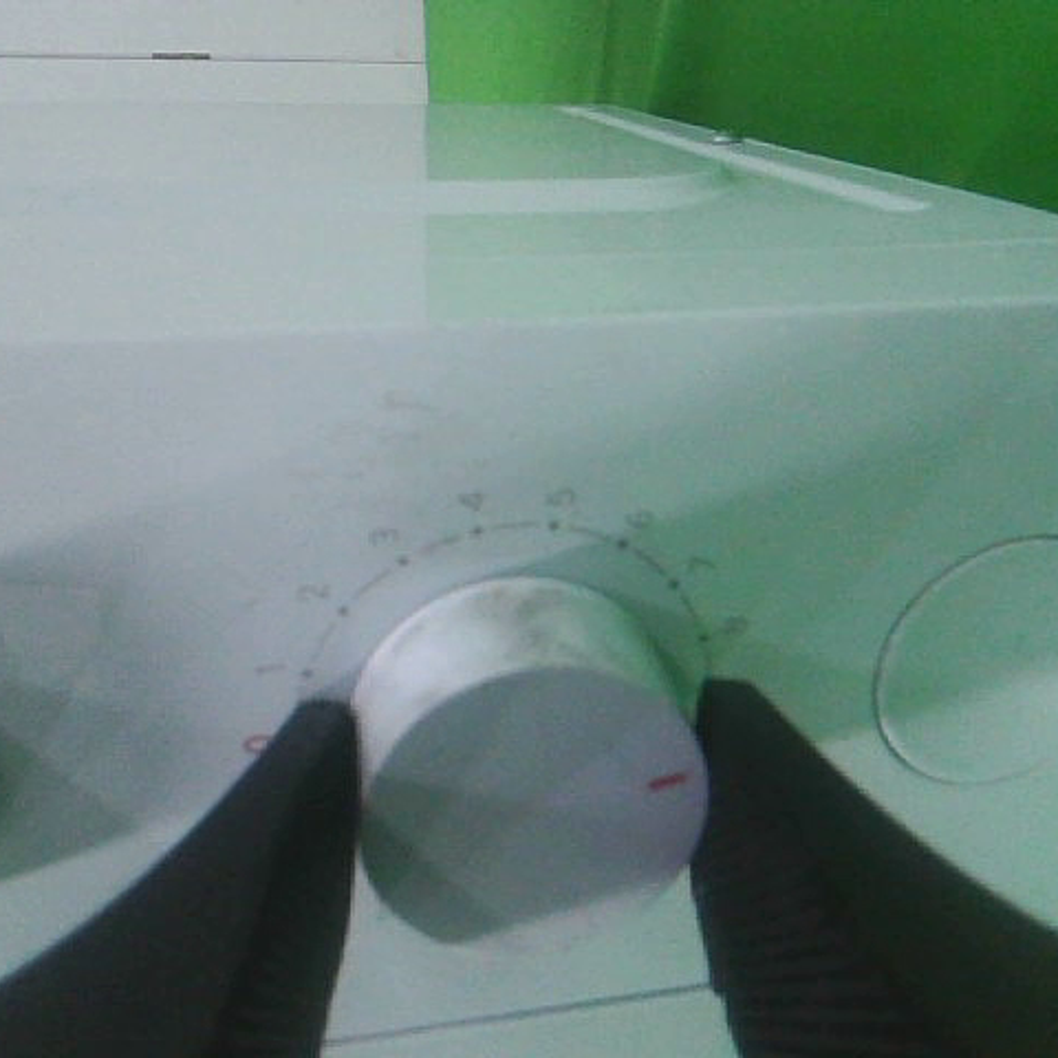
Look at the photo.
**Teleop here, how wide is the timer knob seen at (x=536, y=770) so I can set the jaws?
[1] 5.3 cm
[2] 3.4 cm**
2

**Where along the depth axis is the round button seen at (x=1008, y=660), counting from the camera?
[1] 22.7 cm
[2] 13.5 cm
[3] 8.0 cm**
2

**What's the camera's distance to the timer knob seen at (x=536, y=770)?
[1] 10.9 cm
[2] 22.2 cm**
1

